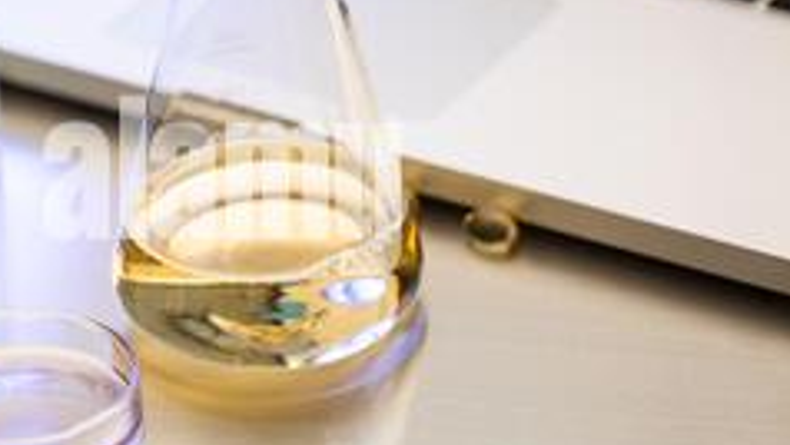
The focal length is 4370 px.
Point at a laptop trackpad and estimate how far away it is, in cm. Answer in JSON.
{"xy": [406, 28], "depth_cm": 121.4}
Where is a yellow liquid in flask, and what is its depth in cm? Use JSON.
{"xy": [270, 257], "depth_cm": 108.4}
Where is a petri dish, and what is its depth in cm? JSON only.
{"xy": [18, 410], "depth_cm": 109.3}
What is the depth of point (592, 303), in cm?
112.9
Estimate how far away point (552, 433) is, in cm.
108.7
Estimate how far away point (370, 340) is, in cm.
109.6
